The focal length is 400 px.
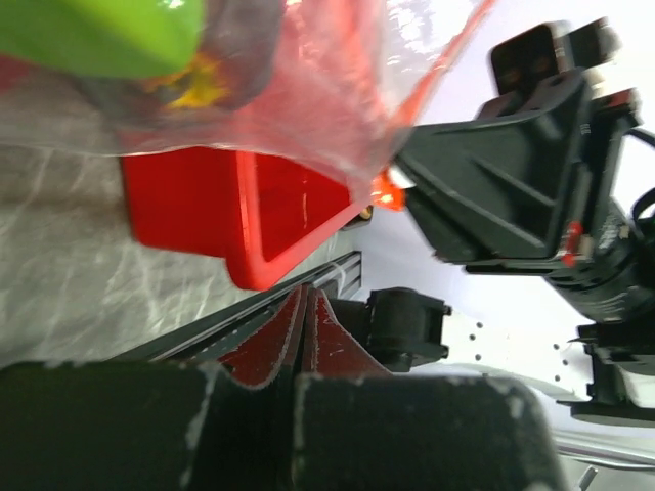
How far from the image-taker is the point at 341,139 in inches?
5.26

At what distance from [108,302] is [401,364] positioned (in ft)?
0.98

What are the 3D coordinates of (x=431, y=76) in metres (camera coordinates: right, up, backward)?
(0.036, 0.060, -0.138)

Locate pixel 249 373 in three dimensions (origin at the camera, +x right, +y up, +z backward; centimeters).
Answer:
(-1.4, -2.2, -7.1)

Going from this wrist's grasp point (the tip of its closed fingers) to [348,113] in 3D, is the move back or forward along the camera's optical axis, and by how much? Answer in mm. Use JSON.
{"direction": "back", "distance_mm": 21}

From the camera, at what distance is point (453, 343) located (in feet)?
1.40

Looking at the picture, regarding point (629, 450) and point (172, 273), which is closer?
point (172, 273)

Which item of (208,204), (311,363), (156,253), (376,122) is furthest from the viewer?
(156,253)

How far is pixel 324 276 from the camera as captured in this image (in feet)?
1.77

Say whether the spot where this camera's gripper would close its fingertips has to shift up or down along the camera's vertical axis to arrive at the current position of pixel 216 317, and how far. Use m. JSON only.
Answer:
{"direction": "down", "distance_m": 0.033}

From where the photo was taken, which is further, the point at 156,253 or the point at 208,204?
the point at 156,253

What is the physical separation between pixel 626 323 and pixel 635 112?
0.14m

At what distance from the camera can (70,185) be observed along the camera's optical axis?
17.4 cm

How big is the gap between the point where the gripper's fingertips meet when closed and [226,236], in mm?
51

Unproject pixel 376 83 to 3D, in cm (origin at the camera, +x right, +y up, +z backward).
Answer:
(1.6, 5.3, -12.8)

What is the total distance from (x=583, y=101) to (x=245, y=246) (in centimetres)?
17.0

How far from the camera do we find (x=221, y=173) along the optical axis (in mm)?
168

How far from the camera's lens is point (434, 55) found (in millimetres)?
133

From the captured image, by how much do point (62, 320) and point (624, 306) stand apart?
0.30 metres

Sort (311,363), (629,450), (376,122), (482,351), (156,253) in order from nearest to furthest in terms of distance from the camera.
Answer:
(311,363)
(376,122)
(156,253)
(482,351)
(629,450)

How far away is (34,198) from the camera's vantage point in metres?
0.16

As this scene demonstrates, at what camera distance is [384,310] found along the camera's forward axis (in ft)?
1.42

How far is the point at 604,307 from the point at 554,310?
499 millimetres

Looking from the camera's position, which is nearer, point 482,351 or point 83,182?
point 83,182

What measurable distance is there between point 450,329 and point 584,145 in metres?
0.28

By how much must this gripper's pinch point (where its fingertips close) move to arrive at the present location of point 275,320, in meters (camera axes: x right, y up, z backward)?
(-0.007, -0.002, 0.043)

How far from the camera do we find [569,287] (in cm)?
23.1
